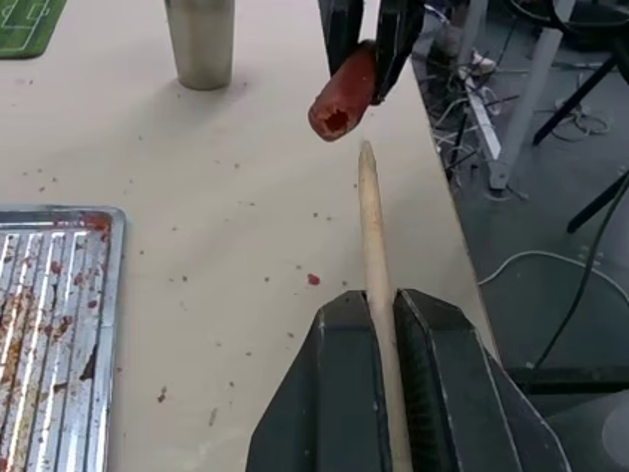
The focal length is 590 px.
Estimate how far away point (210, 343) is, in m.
0.311
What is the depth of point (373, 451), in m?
0.062
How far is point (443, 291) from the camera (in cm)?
36.4
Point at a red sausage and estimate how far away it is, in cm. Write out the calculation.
Pixel: (342, 103)
Opposite edges: (332, 79), (368, 105)
Size in pixels = sqrt((368 - 332)^2 + (105 - 79)^2) = 44 px
Real size ≈ 1.5 cm
Depth = focal length * real size / size in pixels = 590 * 1.5 / 44 = 20.1 cm
